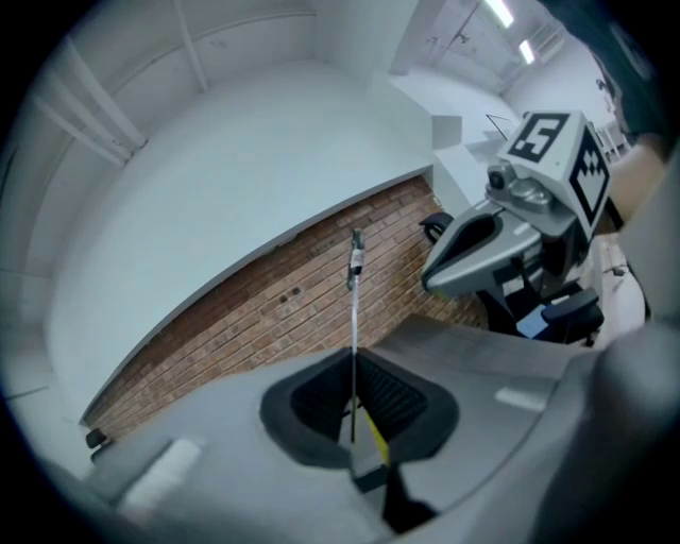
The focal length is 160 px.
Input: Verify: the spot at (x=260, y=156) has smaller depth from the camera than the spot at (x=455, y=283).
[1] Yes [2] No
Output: 2
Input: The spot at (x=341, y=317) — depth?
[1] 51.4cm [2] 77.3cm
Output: 2
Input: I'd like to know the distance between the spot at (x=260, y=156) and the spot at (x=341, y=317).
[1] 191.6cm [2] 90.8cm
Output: 2
